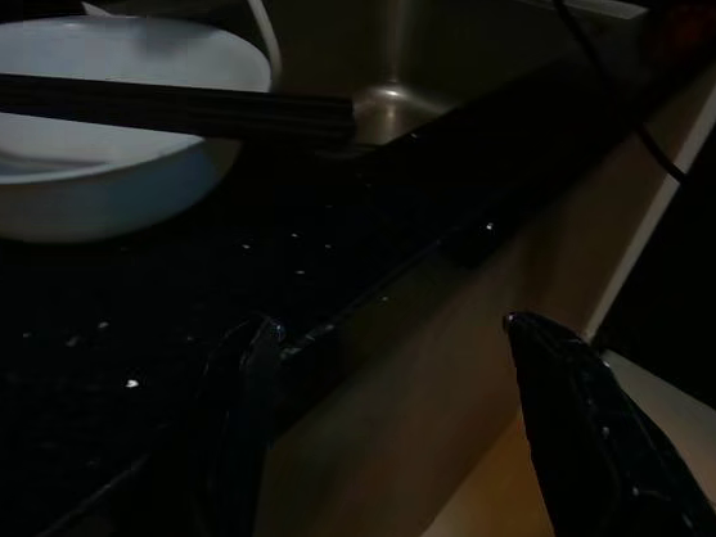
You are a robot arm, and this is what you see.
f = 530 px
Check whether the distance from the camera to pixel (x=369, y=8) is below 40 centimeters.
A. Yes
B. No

B

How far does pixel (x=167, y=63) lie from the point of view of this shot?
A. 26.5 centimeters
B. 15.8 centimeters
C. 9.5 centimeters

A

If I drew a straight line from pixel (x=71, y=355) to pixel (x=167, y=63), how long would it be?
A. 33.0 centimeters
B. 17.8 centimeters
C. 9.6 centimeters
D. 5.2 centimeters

B

